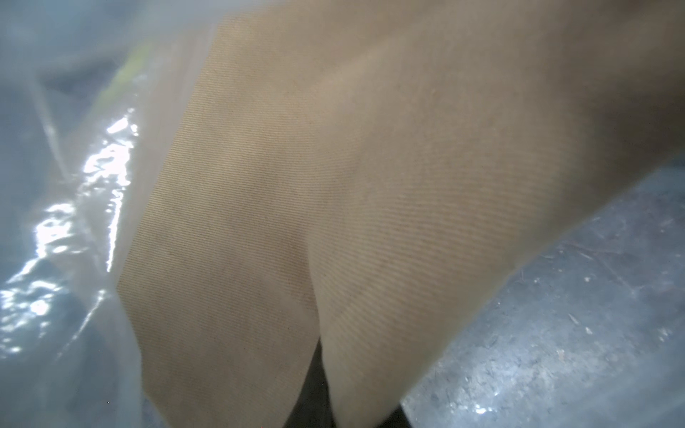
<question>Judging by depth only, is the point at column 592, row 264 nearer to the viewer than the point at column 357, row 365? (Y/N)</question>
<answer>N</answer>
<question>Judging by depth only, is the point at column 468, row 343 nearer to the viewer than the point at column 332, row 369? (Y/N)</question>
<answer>N</answer>
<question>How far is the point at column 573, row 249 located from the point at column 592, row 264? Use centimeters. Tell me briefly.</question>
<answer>Roughly 1.1 centimeters.</answer>
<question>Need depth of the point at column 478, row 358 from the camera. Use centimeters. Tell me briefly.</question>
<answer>14.1 centimeters or so.</answer>
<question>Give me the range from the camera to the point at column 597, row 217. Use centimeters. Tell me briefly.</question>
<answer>Roughly 13.4 centimeters.</answer>
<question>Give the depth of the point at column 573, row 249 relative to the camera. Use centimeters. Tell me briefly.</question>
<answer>13.5 centimeters from the camera.</answer>
